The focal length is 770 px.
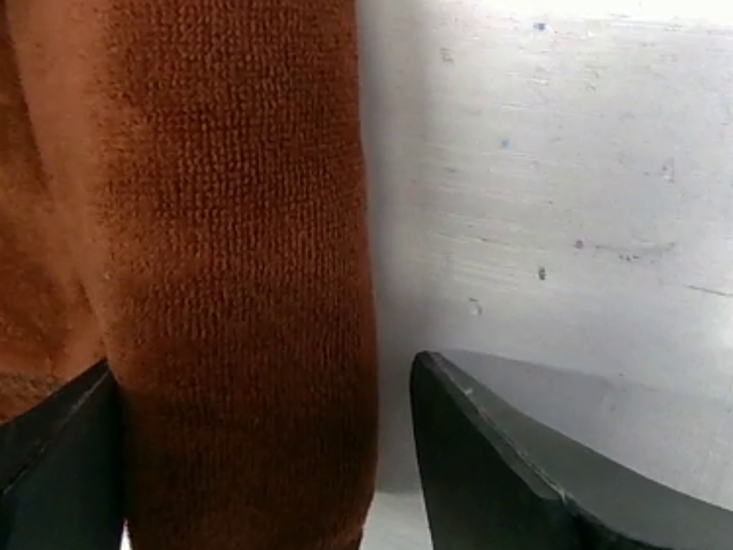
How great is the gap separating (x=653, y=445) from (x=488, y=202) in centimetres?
5.3

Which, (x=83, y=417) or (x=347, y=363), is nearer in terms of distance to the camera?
(x=83, y=417)

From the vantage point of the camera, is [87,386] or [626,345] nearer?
[87,386]

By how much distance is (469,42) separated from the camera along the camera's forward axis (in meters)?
0.14

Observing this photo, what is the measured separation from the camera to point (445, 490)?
126mm

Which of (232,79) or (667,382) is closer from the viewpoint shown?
(232,79)

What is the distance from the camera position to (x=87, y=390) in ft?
0.38

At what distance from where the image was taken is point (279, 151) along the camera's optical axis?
12.2 cm

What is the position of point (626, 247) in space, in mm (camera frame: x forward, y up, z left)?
(137, 5, -44)

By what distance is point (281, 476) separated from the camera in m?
0.13

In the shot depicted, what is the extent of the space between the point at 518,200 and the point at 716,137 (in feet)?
0.11

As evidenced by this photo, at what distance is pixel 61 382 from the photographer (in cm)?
17.3

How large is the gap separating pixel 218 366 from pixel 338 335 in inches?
0.84

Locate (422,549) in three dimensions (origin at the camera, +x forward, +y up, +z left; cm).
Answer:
(16.6, -5.9, -1.2)

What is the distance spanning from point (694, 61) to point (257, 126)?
69 mm

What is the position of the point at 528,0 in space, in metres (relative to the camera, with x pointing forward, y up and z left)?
(0.132, 0.046, -0.027)

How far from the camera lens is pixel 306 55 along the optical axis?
0.12 metres

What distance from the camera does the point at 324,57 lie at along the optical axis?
0.405 ft

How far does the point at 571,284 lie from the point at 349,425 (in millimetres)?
47

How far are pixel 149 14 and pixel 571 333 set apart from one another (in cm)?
9.1

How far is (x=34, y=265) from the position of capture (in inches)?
6.49
